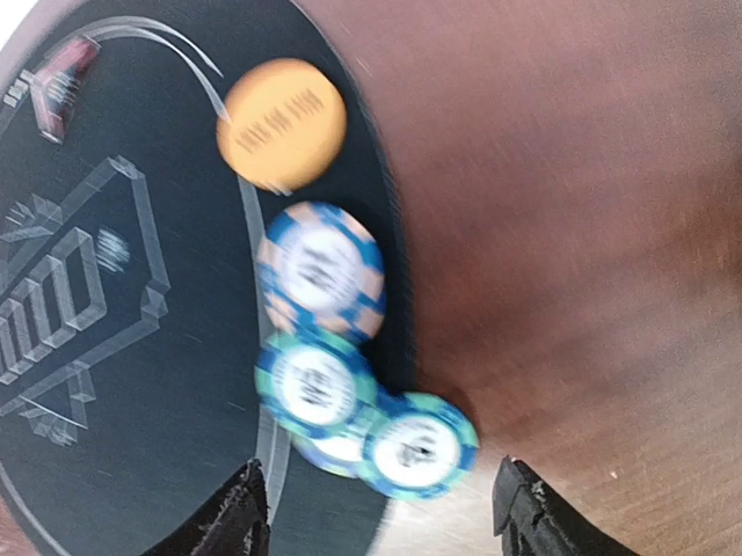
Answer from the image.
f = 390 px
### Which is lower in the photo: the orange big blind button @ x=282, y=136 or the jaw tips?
the jaw tips

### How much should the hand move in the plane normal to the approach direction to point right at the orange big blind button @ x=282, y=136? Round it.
4 cm left; 8 cm up

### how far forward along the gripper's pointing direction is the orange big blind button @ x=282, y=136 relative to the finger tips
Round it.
8 cm

